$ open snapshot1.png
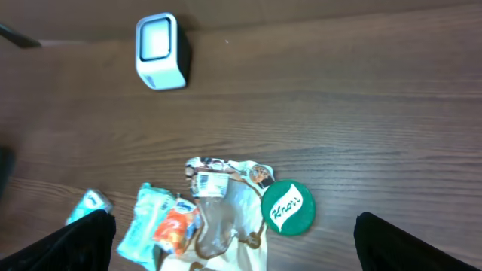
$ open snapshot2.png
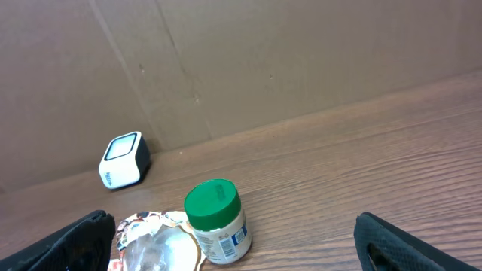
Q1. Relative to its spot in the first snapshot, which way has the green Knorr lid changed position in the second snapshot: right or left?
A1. left

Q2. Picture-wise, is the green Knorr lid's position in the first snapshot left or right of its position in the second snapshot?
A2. right

